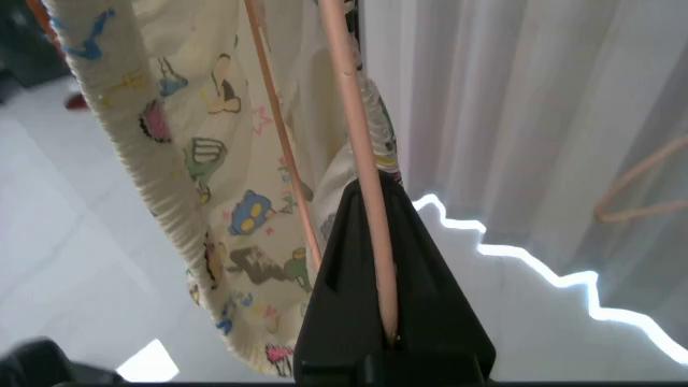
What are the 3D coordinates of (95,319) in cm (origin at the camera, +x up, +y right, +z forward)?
(-43.6, -86.6, 119.1)

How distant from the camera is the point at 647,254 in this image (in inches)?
35.23

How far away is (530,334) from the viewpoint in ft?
3.534

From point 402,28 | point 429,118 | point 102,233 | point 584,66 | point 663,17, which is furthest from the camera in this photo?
point 102,233

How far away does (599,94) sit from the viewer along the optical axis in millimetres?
788

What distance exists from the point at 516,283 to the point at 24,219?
210.5cm

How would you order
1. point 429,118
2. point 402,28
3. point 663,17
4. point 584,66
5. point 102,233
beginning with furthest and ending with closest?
1. point 102,233
2. point 429,118
3. point 402,28
4. point 584,66
5. point 663,17

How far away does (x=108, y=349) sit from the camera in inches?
43.85

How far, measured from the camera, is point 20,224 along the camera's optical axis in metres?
1.551

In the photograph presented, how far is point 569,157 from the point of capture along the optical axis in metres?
0.922

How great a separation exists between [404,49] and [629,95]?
0.567 m

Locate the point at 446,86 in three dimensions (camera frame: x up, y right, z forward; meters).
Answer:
(0.337, 0.322, 1.082)

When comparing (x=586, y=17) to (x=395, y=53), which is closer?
(x=586, y=17)

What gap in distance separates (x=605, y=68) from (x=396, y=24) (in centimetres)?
53.6

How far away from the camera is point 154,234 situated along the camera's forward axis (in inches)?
56.63

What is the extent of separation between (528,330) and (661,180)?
56.7cm

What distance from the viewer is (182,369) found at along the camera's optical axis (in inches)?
41.93

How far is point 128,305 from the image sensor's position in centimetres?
122.3

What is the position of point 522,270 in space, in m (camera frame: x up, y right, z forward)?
(-0.267, 0.633, 1.220)

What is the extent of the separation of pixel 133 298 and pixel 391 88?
1182 millimetres

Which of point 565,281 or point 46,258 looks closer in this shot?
point 565,281

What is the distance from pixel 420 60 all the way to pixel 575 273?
2.777 ft

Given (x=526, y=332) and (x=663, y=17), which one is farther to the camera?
(x=526, y=332)
